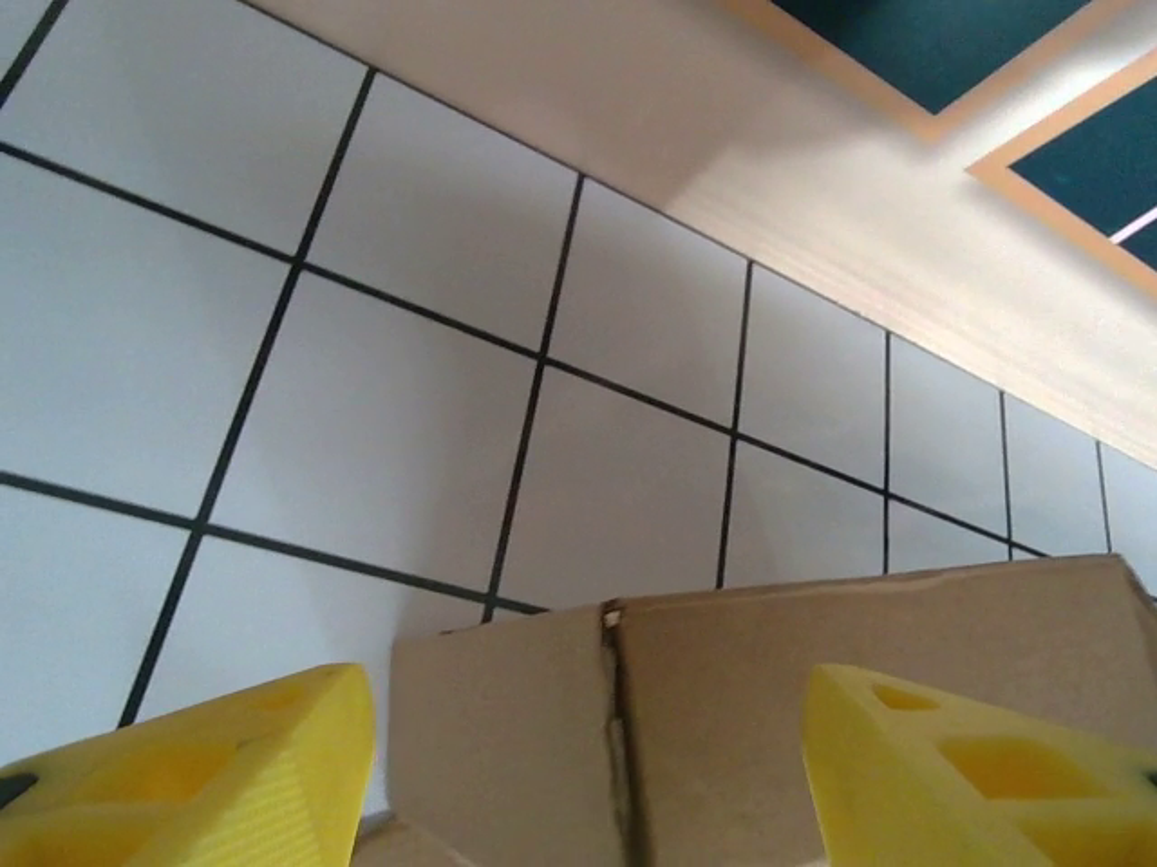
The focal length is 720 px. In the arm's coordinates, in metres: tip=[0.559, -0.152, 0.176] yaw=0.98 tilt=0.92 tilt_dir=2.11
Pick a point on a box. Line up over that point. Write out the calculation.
Box: at (617, 732)
Where the gripper would land: (335, 690)
Gap right in the image ≈ 0.020 m
Gap up in the image ≈ -0.006 m
Image right, in the arm's axes = (cos(yaw), sin(yaw)) = (cos(0.98), sin(0.98)) = (0.557, 0.830)
Image up, in the arm's axes = (-sin(yaw), cos(yaw)) = (-0.830, 0.557)
Move = gap right × image right + gap up × image up = 0.020 × (0.557, 0.830) + (-0.006) × (-0.830, 0.557) = (0.016, 0.013) m
New position = tip + move = (0.559, -0.152) + (0.016, 0.013) = (0.575, -0.139) m
Length of the move = √(0.016² + 0.013²) = 0.021 m
Lined up already (within 0.02 m)? 0.021 ≥ 0.02, so no
